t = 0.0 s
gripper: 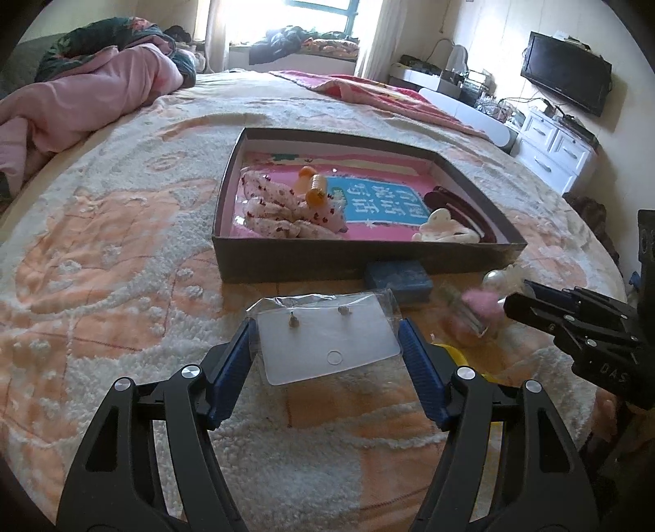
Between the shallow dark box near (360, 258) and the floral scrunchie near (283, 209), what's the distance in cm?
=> 6.4cm.
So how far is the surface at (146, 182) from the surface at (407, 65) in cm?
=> 314.1cm.
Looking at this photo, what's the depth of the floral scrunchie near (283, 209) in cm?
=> 17.3cm.
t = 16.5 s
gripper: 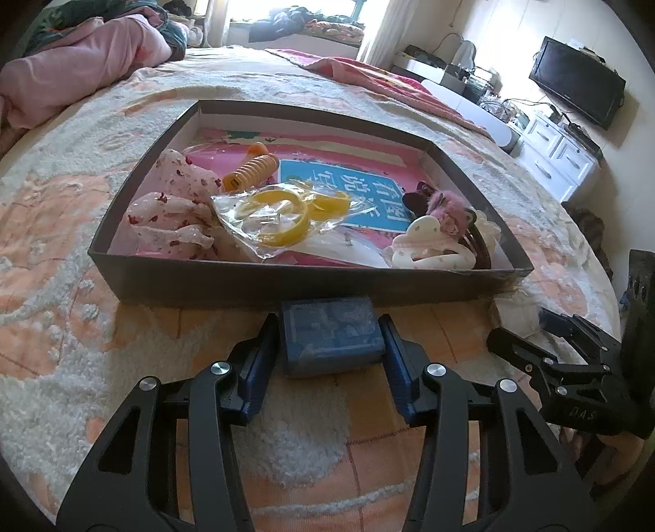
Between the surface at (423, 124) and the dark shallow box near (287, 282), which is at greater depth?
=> The surface at (423, 124).
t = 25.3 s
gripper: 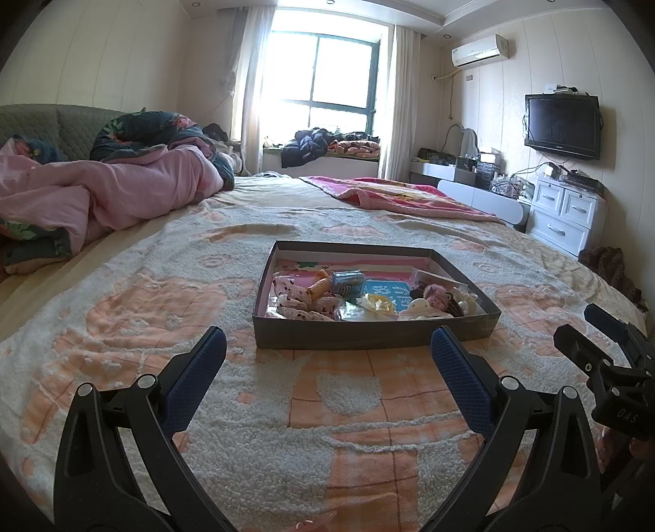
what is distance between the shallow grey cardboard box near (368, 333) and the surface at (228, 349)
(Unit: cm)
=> 14.4cm.
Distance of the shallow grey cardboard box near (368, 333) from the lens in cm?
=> 24.4cm.
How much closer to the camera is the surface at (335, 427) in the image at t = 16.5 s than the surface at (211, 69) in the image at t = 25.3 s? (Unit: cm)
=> 196.3cm.
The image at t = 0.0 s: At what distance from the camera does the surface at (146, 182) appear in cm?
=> 24.5cm.
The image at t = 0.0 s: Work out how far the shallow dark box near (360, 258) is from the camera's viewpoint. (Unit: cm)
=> 16.6cm.
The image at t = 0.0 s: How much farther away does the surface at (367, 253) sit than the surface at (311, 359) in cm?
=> 5.6cm.
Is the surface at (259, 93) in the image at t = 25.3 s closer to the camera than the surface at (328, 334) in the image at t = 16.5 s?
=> Nope.
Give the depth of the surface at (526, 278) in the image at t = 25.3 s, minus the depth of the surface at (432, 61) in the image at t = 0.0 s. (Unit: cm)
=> -169.0cm.
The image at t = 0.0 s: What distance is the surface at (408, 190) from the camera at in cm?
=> 30.4cm.
